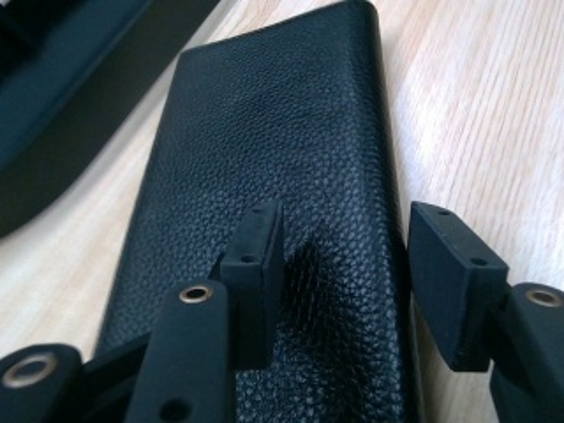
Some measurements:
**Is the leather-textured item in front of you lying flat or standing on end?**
Lying flat

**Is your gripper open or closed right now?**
Your gripper is open, with its two fingers apart.

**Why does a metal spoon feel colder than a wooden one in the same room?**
Metal conducts heat away from the skin faster than wood does.

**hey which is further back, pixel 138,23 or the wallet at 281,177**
pixel 138,23

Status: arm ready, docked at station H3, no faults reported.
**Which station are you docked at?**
Station H3

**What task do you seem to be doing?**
You seem to be reaching to grasp a black item with a leather-like texture from a wooden surface.

